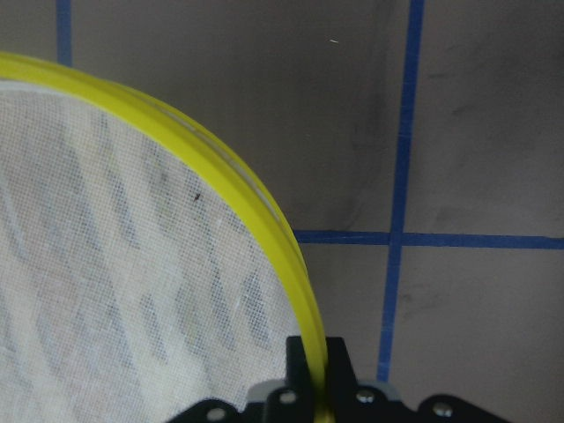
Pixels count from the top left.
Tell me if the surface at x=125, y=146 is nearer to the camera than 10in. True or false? true
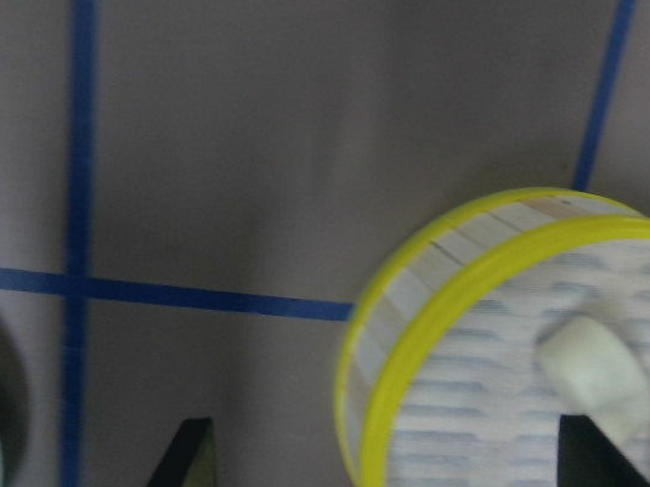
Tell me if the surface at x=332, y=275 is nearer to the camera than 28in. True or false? true
